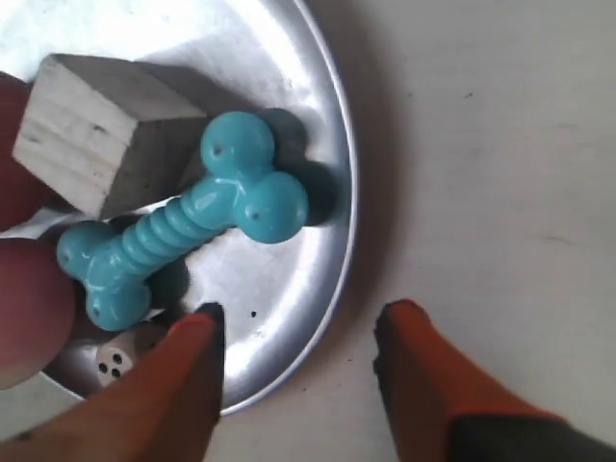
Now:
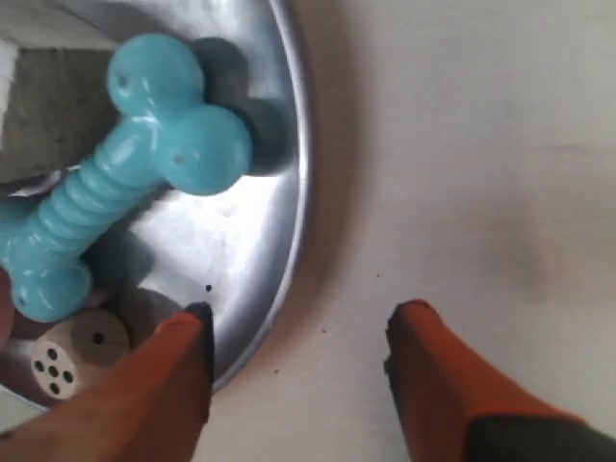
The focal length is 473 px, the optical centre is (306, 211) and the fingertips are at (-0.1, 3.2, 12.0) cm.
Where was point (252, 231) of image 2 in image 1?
[298, 270]
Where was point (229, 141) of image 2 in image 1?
[293, 201]
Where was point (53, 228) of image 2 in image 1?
[134, 254]
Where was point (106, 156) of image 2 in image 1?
[191, 202]
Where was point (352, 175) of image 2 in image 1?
[389, 222]
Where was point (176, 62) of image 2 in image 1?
[257, 136]
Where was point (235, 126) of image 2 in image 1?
[297, 188]
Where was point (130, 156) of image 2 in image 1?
[210, 205]
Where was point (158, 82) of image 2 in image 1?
[242, 151]
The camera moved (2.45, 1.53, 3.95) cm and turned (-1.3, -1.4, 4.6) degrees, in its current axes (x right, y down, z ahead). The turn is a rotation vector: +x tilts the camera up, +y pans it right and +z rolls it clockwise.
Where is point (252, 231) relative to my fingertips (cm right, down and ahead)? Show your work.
Same point in image 1: (298, 270)
Lens distortion: small
With the camera's turn undone = (298, 270) rotated by (1.3, 1.4, -4.6) degrees = (314, 259)
Parallax in x = 314 - 252 = 62 px
Pixels from centre = 314 - 306 = 8 px
Depth = (focal length * move right - pixels from centre * move ahead) / parallax = (473 * 2.45 - 8 * 3.95) / 62 = (1158.85 - 31.6) / 62 = 1127.25 / 62 = 18.2 cm
Right of the camera = (x - centre x) * depth / focal length = (252 - 306) * 18.2 / 473 = -2.1 cm
Down from the camera = (y - centre y) * depth / focal length = (231 - 211) * 18.2 / 473 = 0.8 cm
Offset = (right, down, depth) - fingertips = (-2.1, 0.8, 18.2) - (-0.1, 3.2, 12.0) = (-2.0, -2.4, 6.2) cm
Would the fingertips close on that exact spot? no
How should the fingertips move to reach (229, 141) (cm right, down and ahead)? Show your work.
Same point in image 1: (293, 201)
Lens distortion: small
With the camera's turn undone = (293, 201) rotated by (1.3, 1.4, -4.6) degrees = (303, 191)
Parallax in x = 303 - 229 = 74 px
Pixels from centre = 303 - 306 = -3 px
Depth = (focal length * move right - pixels from centre * move ahead) / parallax = (473 * 2.45 - (-3) * 3.95) / 74 = (1158.85 - (-11.85)) / 74 = 1170.7 / 74 = 15.8 cm
Right of the camera = (x - centre x) * depth / focal length = (229 - 306) * 15.8 / 473 = -2.6 cm
Down from the camera = (y - centre y) * depth / focal length = (141 - 211) * 15.8 / 473 = -2.3 cm
Offset = (right, down, depth) - fingertips = (-2.6, -2.3, 15.8) - (-0.1, 3.2, 12.0) = (-2.5, -5.5, 3.8) cm
Would the fingertips close on that exact spot? no
